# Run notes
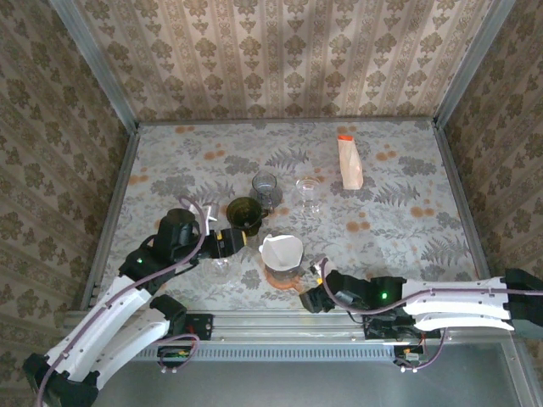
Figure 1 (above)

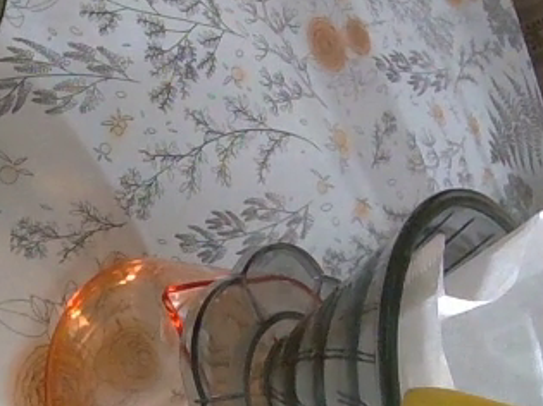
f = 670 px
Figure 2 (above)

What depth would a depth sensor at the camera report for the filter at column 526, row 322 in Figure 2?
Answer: 223 mm.
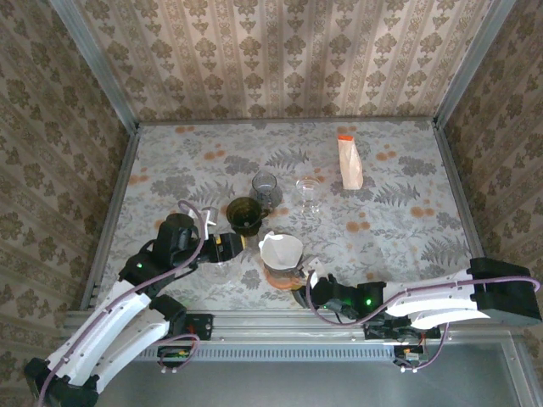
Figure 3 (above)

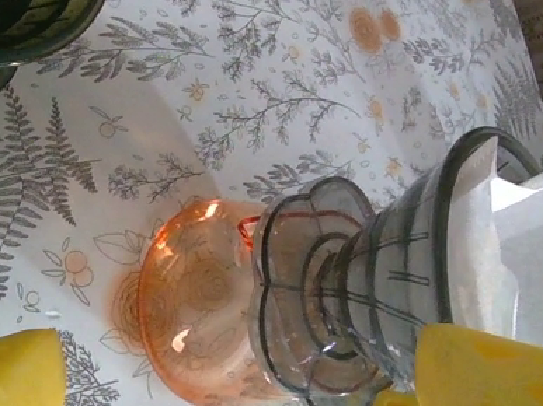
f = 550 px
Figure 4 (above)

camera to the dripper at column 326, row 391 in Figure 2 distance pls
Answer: 181 mm.
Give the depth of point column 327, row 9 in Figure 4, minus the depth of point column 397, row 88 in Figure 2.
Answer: -103 mm.
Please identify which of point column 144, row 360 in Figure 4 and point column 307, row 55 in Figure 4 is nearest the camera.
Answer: Point column 144, row 360 in Figure 4.
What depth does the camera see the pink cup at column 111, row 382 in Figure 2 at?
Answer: 286 mm.
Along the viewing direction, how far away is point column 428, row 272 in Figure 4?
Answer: 155 mm.
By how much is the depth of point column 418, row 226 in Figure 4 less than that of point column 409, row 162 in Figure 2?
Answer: 341 mm.
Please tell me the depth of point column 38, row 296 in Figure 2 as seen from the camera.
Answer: 268 mm.
